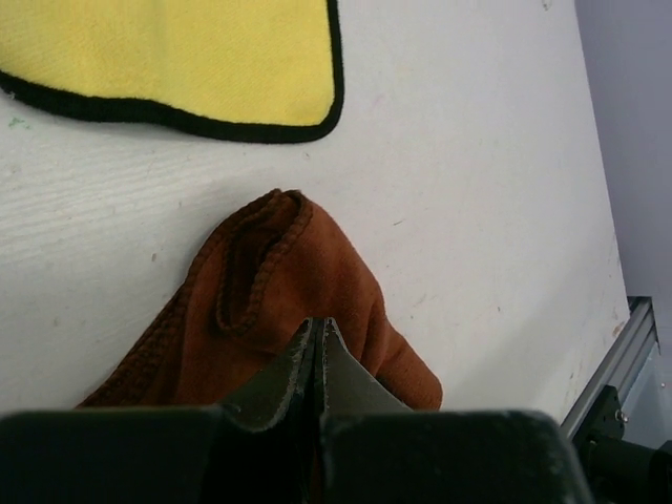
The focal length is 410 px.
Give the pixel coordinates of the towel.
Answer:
(285,263)

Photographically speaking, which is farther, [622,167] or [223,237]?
[622,167]

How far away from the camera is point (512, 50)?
0.393 metres

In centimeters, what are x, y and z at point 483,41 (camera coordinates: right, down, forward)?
(12.5, -19.0, 36.0)

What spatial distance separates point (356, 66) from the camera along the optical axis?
264mm

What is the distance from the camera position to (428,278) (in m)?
0.301

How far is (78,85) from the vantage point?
158 millimetres

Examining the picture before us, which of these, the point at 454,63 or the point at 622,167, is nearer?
the point at 454,63

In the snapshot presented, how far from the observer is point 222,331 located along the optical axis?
18.4 centimetres

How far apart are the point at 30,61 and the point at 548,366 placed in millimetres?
459

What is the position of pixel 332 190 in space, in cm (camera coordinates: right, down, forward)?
(-0.6, -3.9, 24.8)

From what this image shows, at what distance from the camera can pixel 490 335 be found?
0.351m

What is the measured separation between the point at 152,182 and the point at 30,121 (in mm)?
48

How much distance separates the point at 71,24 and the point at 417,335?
0.254 m

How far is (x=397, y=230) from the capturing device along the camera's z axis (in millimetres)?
282

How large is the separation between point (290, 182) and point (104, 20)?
0.108 m

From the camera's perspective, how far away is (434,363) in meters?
0.301

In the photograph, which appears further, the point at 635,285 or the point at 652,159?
the point at 635,285
